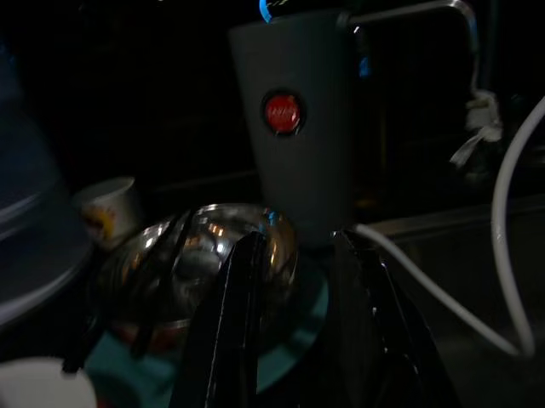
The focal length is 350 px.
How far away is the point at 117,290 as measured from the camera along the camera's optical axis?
10.68 inches

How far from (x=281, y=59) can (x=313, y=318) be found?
227 mm

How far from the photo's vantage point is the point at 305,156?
0.35 meters

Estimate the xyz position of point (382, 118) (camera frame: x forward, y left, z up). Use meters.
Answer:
(0.411, -0.128, 0.099)

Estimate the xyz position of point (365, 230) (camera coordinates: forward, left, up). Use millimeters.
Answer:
(422, -111, -36)

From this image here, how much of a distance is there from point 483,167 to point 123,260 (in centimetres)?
45.1

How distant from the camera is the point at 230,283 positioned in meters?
0.08

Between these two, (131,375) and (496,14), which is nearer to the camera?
(131,375)

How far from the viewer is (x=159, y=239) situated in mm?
321

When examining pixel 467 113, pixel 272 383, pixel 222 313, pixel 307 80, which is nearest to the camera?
pixel 222 313

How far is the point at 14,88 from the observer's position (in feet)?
1.20

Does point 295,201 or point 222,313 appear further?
point 295,201

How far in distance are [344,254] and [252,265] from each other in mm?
28

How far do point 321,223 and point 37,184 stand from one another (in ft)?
1.03

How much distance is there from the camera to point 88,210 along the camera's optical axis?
1.372ft

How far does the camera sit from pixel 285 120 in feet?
1.09

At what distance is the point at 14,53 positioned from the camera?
0.39 m

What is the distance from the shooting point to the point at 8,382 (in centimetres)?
21.6

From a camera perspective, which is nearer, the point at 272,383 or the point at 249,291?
the point at 249,291

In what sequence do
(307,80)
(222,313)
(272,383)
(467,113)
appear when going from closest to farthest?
(222,313)
(272,383)
(307,80)
(467,113)

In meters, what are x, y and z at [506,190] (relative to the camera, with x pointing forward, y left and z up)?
(0.329, -0.223, 0.010)

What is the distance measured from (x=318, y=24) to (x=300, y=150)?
0.12 meters

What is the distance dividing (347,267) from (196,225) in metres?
0.26
